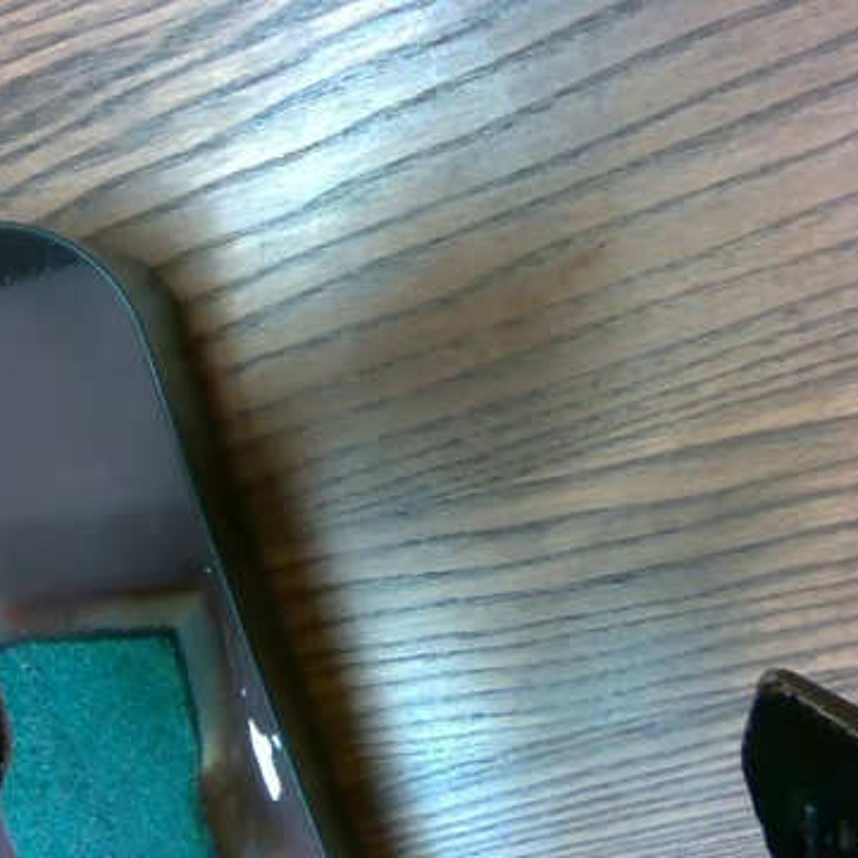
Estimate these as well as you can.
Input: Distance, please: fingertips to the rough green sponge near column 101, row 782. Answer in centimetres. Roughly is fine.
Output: Approximately 11 centimetres.
